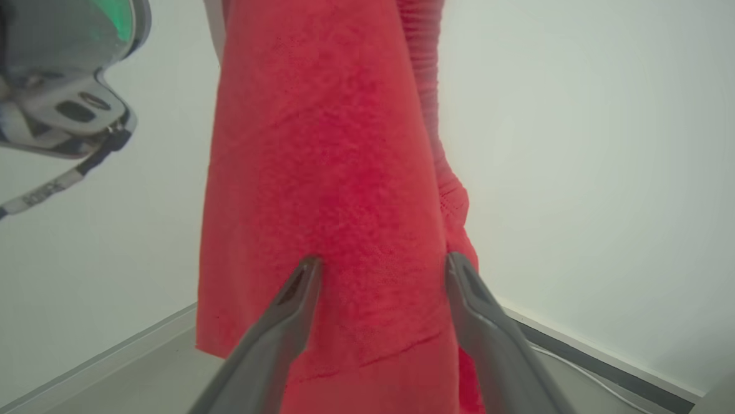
Looking through the camera, the spot at [100, 305] is about 61.4 centimetres away.
The range from the camera to the spot at [690, 260] is 44.2 centimetres.
The depth at the spot at [676, 117] is 41.1 centimetres.
